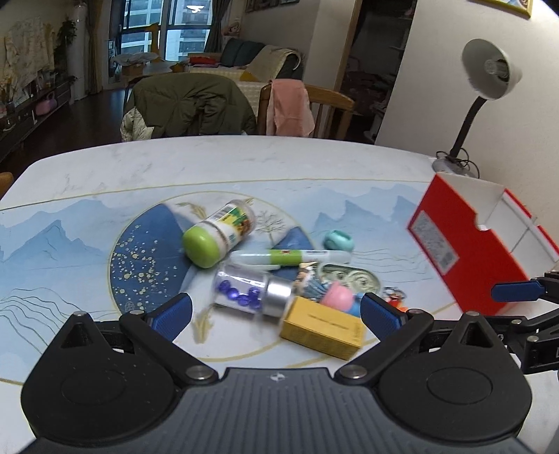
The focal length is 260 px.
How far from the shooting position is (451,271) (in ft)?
0.99

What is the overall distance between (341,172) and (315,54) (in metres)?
1.75

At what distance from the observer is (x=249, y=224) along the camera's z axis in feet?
0.96

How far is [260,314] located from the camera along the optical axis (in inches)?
9.61

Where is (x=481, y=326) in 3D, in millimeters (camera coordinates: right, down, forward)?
(75, 34, 69)

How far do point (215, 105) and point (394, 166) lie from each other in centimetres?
80.0

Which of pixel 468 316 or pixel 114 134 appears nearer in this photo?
pixel 468 316

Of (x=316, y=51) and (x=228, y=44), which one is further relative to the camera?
(x=228, y=44)

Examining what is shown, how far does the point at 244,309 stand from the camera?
8.98 inches

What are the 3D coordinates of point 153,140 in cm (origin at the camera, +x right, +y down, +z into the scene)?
(-25.5, -19.2, 47.6)

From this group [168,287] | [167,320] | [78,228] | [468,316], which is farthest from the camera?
[78,228]

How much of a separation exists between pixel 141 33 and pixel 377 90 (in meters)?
3.95

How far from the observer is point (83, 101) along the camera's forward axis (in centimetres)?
289.3

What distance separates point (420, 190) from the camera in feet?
1.68

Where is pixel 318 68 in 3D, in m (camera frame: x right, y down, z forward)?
(0.329, -1.308, 1.766)

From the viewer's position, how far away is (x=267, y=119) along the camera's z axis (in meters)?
1.03

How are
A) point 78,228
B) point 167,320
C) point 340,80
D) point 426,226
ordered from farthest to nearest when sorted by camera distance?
point 340,80, point 426,226, point 78,228, point 167,320

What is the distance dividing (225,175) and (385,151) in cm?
46.5

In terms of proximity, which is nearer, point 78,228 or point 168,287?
point 168,287

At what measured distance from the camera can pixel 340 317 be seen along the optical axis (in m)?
0.22

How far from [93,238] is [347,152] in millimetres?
535

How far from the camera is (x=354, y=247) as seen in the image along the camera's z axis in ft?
1.04

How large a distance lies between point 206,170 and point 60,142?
275.1cm
